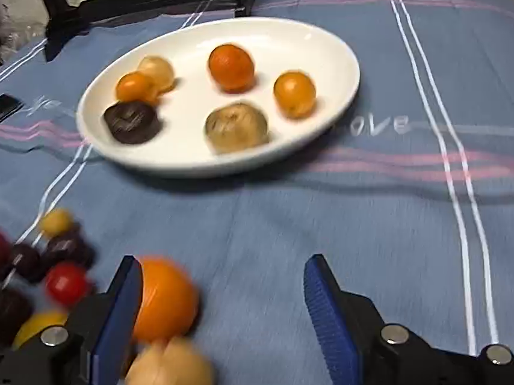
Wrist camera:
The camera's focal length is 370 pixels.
I'd like to know which is nearer the camera: the black stand at pixel (68, 20) or the white oval plate at pixel (278, 44).
Answer: white oval plate
Give your best guess for how wide the smooth orange fruit at pixel (229, 64) is. Measure in inches. Just the number.
Answer: 1.6
Which is the closer of the two, the smooth orange fruit at pixel (229, 64) or the large orange at pixel (168, 305)?
Answer: large orange
